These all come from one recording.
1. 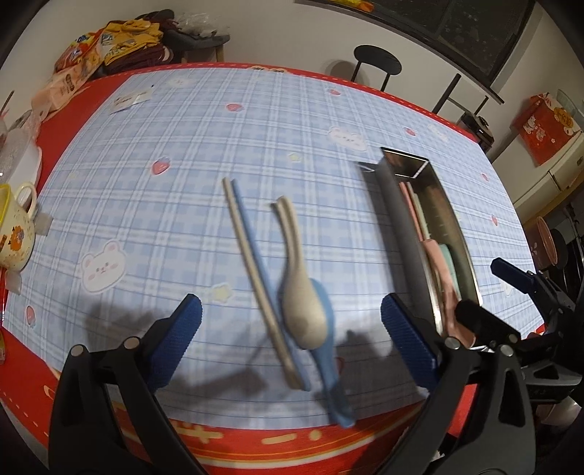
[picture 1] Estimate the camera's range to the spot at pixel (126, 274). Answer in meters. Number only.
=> 0.173
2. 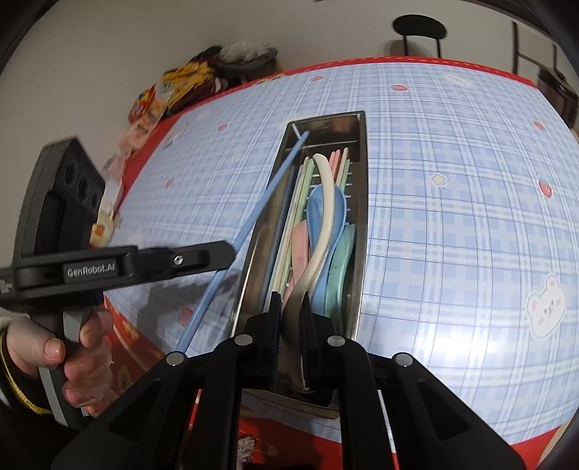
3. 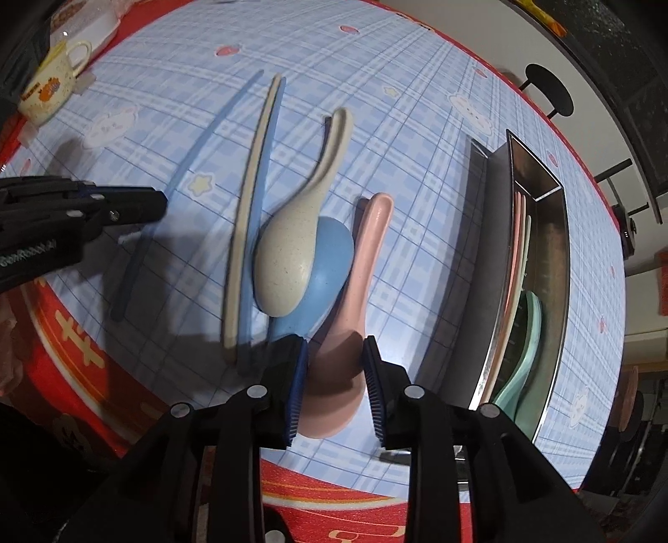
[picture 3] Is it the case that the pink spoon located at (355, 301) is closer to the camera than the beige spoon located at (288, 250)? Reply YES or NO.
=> NO
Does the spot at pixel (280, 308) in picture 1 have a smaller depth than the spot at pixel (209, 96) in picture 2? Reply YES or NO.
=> YES
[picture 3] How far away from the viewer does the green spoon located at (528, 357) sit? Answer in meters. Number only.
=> 0.148
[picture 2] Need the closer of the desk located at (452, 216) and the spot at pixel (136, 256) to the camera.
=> spot at pixel (136, 256)
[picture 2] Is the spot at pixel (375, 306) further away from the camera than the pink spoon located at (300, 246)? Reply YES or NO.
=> NO
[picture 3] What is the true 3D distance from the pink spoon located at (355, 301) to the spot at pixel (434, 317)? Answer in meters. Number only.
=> 0.058
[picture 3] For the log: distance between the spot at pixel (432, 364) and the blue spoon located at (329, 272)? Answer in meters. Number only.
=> 0.091
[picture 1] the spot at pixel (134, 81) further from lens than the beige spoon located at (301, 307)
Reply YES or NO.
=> YES
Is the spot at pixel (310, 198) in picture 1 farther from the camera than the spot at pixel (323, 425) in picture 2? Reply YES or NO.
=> YES
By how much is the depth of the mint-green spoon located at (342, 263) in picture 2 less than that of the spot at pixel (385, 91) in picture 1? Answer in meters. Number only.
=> 0.924
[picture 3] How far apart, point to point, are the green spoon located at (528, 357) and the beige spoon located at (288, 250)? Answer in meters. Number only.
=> 0.188
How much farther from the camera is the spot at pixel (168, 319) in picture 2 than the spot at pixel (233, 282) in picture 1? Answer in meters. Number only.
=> 0.048
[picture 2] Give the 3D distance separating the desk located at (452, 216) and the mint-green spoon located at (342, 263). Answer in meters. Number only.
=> 0.116
